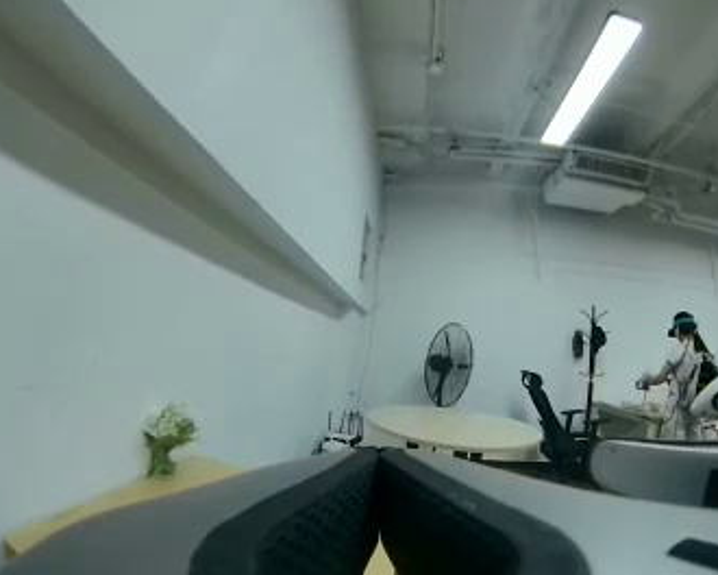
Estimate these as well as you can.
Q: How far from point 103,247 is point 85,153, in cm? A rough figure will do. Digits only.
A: 18
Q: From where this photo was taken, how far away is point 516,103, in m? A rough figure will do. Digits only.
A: 2.33
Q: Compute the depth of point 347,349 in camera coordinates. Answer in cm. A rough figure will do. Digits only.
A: 312
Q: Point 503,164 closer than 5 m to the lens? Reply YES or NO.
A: YES
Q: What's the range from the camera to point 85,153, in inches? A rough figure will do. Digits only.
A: 18
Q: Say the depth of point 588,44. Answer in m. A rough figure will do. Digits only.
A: 1.62
